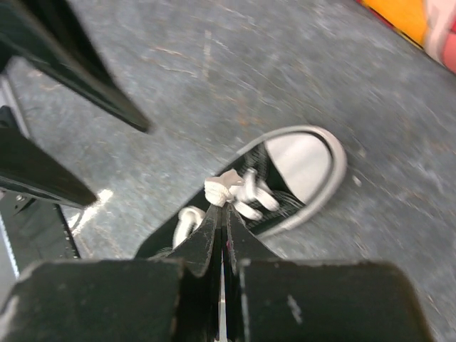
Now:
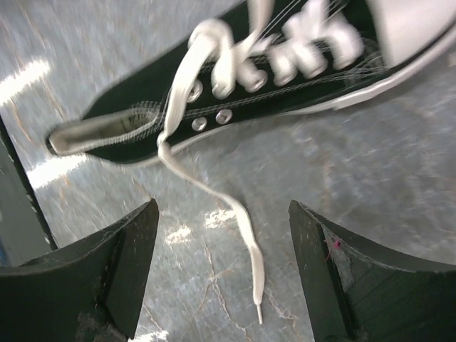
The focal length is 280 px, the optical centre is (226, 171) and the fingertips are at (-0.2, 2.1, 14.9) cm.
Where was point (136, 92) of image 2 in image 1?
[160, 240]
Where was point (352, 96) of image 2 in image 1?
[290, 222]
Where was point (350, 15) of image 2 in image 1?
[269, 182]
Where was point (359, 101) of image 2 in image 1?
[301, 223]
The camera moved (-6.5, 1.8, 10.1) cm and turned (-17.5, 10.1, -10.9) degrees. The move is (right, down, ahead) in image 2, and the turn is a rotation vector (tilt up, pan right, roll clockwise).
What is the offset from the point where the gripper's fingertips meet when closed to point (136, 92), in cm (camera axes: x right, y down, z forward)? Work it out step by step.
Same point in image 1: (160, 240)
Lens distortion: small
Without the rotation = (160, 240) rotated by (17.5, -10.1, 10.9) degrees = (103, 136)
Disparity in y = 136 - 92 = 44 px
Pixels from centre = 136 - 171 = -35 px
Depth = (focal length × move down - pixels from centre × move ahead) / disparity = (280 × 1.8 - (-35) × 10.1) / 44 = (504 - (-353.5)) / 44 = 857.5 / 44 = 19.5 cm
Right of the camera = (x - centre x) × depth / focal length = (136 - 226) × 19.5 / 280 = -6.3 cm
Down from the camera = (y - centre y) × depth / focal length = (92 - 171) × 19.5 / 280 = -5.5 cm
Offset = (right, down, depth) - fingertips = (-6.3, -5.5, 19.5) - (-0.2, 2.1, 14.9) = (-6.1, -7.6, 4.6) cm
If I closed now, would that point be between the fingertips? no
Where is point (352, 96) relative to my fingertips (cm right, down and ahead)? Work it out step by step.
Same point in image 1: (290, 222)
Lens distortion: small
Without the rotation = (290, 222) rotated by (17.5, -10.1, 10.9) degrees = (237, 142)
Disparity in x = 237 - 352 = -115 px
Pixels from centre = 237 - 226 = 11 px
Depth = (focal length × move right - pixels from centre × move ahead) / disparity = (280 × (-6.5) - 11 × 10.1) / (-115) = (-1820 - 111.1) / (-115) = -1931.1 / (-115) = 16.8 cm
Right of the camera = (x - centre x) × depth / focal length = (352 - 226) × 16.8 / 280 = 7.6 cm
Down from the camera = (y - centre y) × depth / focal length = (96 - 171) × 16.8 / 280 = -4.5 cm
Offset = (right, down, depth) - fingertips = (7.6, -4.5, 16.8) - (-0.2, 2.1, 14.9) = (7.8, -6.6, 1.9) cm
If I closed now, would that point be between the fingertips? no
